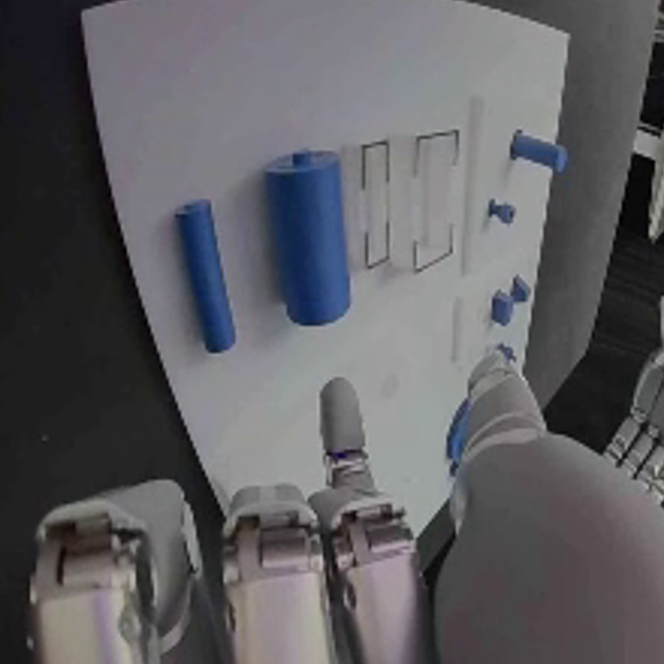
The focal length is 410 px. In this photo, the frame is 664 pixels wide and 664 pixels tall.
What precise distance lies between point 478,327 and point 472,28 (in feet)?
0.660

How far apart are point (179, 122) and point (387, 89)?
4.47 inches

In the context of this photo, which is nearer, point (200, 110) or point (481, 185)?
point (200, 110)

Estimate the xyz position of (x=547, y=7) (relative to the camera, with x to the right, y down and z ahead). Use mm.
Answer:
(167, -243, 294)

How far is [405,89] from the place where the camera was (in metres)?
0.224

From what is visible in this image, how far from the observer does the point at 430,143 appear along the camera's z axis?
22.8cm

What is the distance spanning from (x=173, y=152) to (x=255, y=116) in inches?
1.49

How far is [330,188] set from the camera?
0.174 m

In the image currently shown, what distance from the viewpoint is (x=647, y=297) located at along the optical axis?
154.1 centimetres

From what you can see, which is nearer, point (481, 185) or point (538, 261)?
point (481, 185)

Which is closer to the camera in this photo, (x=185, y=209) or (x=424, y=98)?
(x=185, y=209)

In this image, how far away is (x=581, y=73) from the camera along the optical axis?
0.369 m

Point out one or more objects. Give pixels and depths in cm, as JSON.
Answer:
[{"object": "cylinder", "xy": [306, 236], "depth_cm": 17.8}]

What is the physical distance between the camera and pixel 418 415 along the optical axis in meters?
0.326

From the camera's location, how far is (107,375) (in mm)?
162

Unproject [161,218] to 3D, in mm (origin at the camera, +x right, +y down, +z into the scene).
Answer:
(-69, -37, 161)

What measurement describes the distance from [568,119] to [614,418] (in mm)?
933

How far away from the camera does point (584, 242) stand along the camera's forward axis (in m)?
0.527
